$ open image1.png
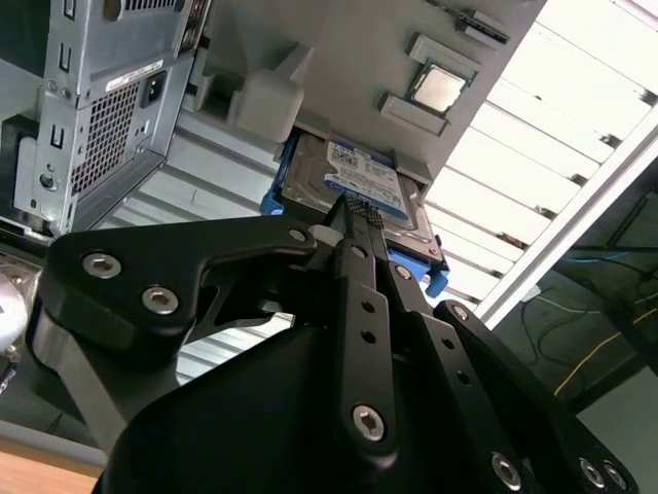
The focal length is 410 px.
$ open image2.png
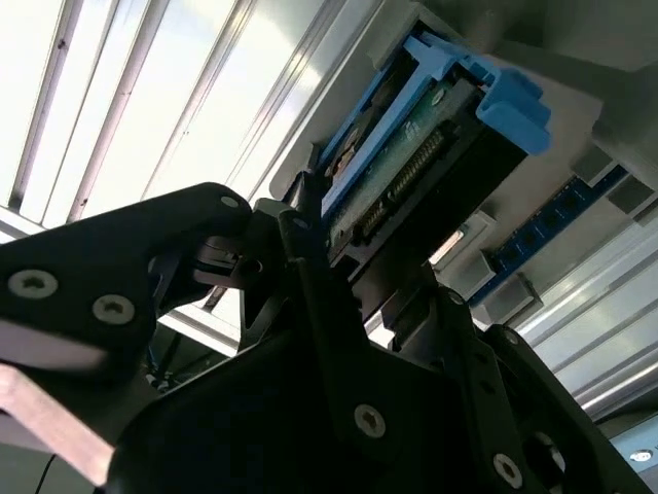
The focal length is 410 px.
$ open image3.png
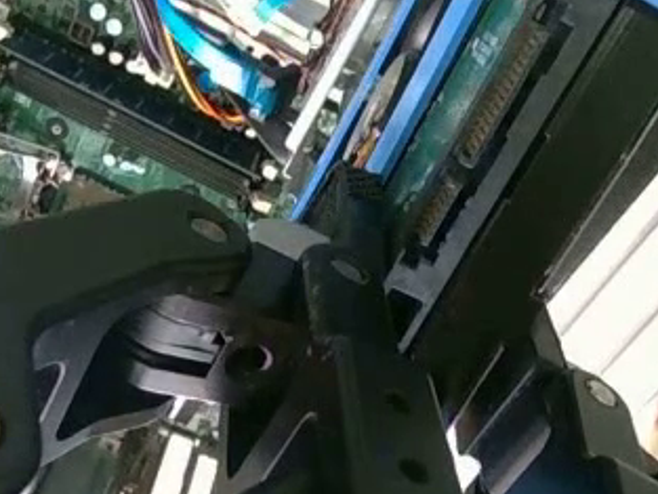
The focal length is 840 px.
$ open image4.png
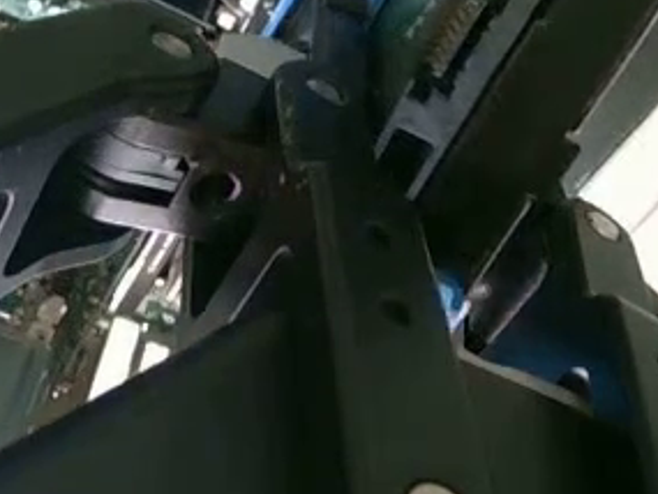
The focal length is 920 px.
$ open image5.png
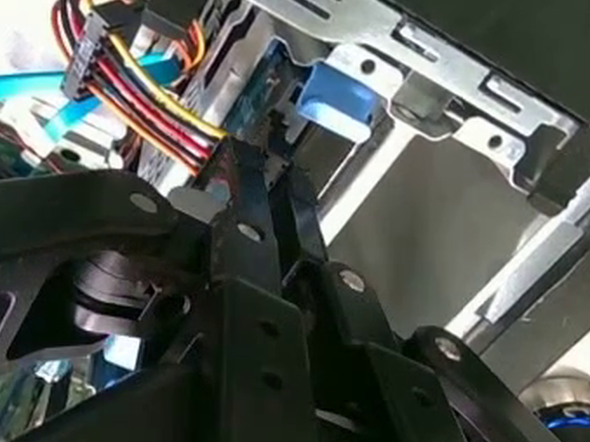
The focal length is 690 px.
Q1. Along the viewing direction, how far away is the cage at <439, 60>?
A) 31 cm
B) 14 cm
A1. B

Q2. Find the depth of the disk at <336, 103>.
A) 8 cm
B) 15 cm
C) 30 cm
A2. B

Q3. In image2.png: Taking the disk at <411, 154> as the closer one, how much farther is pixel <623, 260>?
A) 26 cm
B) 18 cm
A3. B

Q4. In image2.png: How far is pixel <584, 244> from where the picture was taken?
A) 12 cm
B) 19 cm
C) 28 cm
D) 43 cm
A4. C

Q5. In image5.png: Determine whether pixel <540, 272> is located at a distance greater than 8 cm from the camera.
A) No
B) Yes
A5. B

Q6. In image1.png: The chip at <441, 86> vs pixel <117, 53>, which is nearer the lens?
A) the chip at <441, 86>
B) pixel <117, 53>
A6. B

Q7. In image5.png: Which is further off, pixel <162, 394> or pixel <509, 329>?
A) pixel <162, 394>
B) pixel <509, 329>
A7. B

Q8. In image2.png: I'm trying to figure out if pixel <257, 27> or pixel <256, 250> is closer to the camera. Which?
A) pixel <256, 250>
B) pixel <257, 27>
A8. A

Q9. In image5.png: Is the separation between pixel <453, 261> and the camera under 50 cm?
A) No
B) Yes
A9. B

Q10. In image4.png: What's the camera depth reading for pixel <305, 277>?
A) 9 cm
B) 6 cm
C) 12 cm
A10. A

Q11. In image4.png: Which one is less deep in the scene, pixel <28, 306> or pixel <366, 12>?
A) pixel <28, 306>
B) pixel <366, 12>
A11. B

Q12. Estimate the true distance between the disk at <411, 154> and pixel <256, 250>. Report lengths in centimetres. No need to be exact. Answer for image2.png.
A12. 5 cm.

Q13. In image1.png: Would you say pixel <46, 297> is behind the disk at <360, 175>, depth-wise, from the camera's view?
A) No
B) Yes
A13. A

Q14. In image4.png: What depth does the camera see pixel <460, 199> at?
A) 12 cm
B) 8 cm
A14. A

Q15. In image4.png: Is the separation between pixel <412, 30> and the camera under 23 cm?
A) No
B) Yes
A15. B

